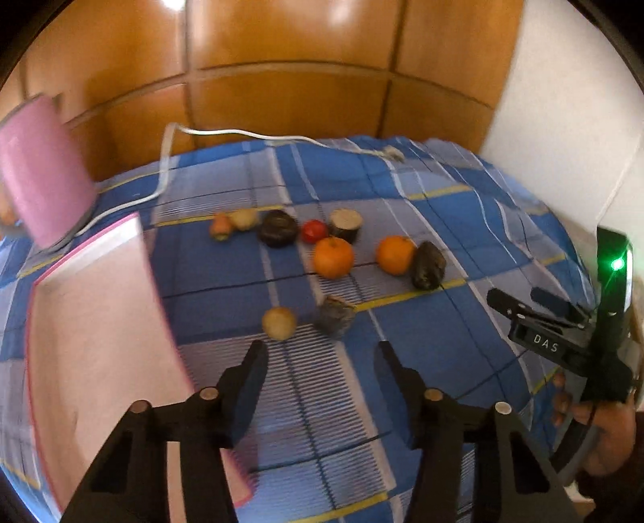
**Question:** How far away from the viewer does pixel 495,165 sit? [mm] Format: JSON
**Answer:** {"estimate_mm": 536}

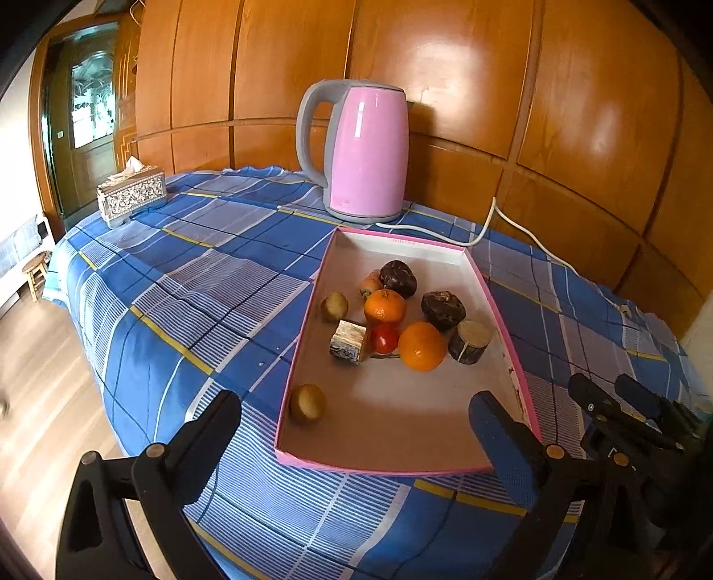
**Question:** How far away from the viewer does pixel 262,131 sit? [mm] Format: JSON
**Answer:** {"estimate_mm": 603}

